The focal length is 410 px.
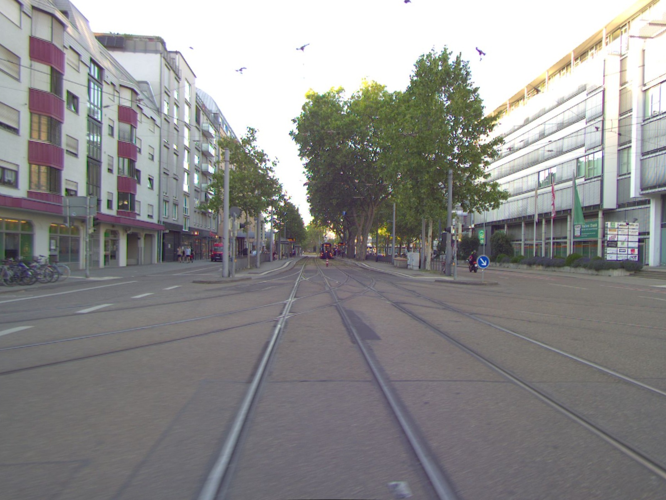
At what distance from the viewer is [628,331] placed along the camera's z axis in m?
8.46

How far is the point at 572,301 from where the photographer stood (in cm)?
1370

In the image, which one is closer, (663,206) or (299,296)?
(299,296)

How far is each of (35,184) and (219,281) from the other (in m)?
15.6

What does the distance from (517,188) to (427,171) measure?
137 ft

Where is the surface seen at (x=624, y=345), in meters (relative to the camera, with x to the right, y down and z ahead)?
(5.08, 1.60, 7.11)

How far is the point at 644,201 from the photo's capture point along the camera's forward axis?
41108mm

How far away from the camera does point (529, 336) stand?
7.89 metres

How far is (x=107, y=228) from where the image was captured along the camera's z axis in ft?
107

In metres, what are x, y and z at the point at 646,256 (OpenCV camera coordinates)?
(30.67, 0.56, 39.96)

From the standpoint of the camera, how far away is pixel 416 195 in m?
29.5

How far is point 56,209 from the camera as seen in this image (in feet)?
77.6

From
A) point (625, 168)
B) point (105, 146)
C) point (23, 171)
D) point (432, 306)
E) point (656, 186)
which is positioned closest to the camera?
point (432, 306)

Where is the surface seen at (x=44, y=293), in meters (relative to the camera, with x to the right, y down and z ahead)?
(-9.40, 1.37, 13.41)

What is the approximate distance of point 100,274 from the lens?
22763 mm

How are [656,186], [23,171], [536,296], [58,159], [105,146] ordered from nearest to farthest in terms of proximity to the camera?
[536,296] < [23,171] < [58,159] < [105,146] < [656,186]

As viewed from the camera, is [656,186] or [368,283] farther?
[656,186]

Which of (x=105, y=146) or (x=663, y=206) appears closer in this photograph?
(x=105, y=146)

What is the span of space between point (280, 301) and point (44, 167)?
21.9 meters

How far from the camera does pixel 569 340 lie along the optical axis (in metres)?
7.54

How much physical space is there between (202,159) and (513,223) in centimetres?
5007

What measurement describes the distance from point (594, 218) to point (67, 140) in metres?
51.4

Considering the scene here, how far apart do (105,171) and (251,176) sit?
41.6 feet
